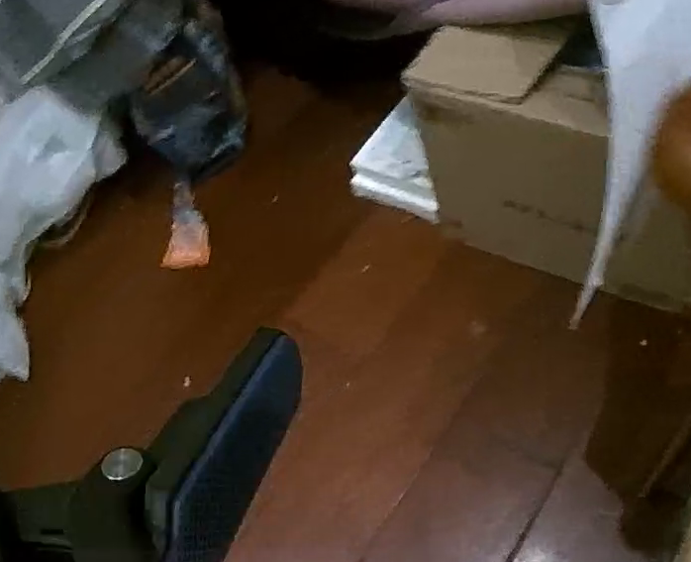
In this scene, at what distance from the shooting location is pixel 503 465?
542 mm

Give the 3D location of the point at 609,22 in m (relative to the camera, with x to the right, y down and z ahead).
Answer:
(0.171, -0.171, 0.350)

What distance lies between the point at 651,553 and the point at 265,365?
50.2 centimetres

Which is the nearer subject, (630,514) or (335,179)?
(630,514)

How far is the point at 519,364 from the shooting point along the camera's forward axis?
1.932 ft

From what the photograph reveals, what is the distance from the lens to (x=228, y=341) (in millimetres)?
699

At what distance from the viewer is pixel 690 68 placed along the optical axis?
0.434 ft

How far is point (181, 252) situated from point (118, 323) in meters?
0.127

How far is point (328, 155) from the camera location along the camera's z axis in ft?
2.664

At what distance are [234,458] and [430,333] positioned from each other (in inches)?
21.82

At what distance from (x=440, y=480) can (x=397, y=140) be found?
1.319 ft

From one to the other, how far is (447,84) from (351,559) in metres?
0.438

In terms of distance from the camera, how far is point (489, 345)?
60.9 centimetres

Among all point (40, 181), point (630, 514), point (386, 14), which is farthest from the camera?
point (40, 181)

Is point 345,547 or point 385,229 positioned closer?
point 345,547

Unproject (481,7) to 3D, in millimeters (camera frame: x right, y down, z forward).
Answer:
(118, -251, 510)

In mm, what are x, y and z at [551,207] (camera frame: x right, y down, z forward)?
(186, -65, 526)

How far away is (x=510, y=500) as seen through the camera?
52.5cm

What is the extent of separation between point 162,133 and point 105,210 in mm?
161

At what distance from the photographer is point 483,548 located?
0.509m

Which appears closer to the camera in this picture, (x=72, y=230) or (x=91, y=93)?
(x=91, y=93)

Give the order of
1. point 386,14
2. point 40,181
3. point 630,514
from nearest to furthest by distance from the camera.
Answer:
point 630,514
point 386,14
point 40,181

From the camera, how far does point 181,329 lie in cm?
72.5
